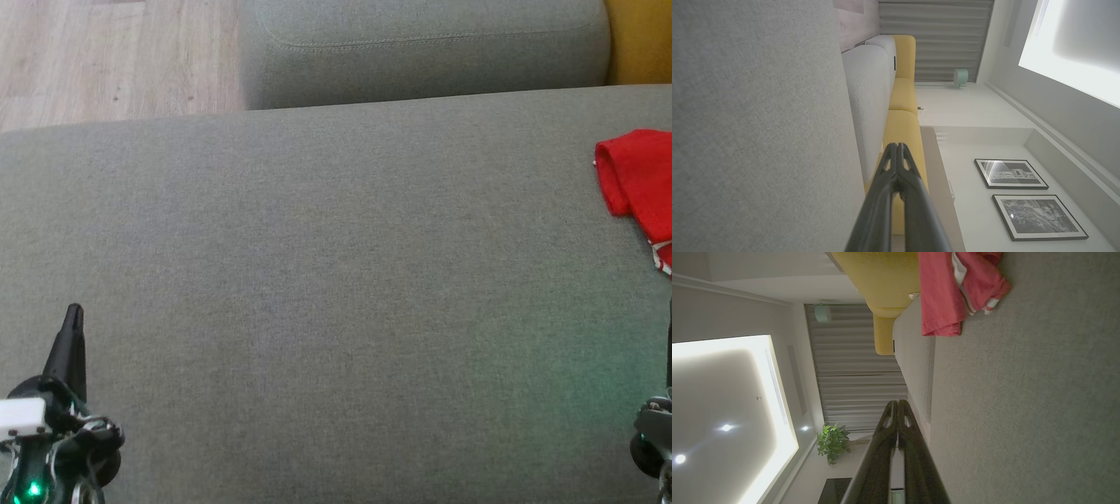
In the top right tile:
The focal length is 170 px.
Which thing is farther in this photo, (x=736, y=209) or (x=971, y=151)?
(x=971, y=151)

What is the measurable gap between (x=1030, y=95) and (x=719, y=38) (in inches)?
129.23

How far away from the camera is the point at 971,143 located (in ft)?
7.512

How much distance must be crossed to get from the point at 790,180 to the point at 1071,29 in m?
2.927

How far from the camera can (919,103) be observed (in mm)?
2800

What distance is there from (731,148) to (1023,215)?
75.02 inches

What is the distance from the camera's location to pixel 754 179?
0.142 meters

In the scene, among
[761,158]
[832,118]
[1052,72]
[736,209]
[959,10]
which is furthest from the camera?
[959,10]

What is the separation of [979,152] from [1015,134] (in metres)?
0.542

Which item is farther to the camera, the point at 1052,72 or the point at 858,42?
the point at 1052,72

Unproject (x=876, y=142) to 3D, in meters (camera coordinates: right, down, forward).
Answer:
(-0.105, 0.053, 0.954)

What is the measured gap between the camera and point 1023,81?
2.679 metres

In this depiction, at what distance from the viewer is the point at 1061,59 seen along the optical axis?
193.3cm

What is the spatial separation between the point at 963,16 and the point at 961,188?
321.6cm

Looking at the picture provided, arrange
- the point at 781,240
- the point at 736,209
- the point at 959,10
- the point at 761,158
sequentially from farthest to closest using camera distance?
the point at 959,10
the point at 781,240
the point at 761,158
the point at 736,209

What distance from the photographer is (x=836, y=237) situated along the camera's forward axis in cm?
30.6

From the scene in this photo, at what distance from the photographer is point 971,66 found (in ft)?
12.079

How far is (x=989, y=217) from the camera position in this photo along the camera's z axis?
1.420 metres

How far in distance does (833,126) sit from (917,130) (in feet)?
4.220

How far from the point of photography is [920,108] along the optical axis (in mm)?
2609

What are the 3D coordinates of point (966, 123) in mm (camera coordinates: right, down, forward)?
(933, -134, 2246)

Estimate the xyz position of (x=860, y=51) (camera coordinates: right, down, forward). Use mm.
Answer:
(-239, -550, 1140)

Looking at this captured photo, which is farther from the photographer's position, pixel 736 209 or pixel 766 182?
pixel 766 182
